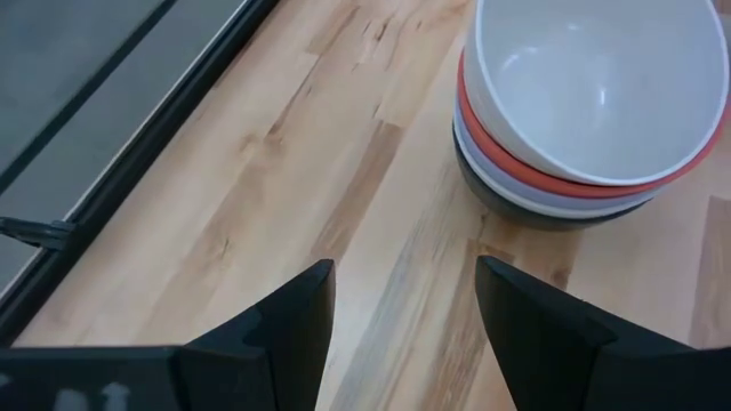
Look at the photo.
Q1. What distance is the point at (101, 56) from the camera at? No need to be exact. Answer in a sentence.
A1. The point at (101, 56) has a depth from the camera of 175 centimeters.

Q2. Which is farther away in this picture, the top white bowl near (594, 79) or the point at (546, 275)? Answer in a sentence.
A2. Of the top white bowl near (594, 79) and the point at (546, 275), the one sitting further away is the point at (546, 275).

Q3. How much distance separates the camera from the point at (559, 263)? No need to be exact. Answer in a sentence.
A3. The point at (559, 263) has a depth from the camera of 30 centimeters.

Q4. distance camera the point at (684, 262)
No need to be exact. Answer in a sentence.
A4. From where the picture was taken, the point at (684, 262) is about 29 centimeters away.

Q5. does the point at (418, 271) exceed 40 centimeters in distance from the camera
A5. No.

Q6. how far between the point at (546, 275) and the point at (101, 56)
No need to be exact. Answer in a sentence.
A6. Measured in 3D, the distance from the point at (546, 275) to the point at (101, 56) is 218 centimeters.

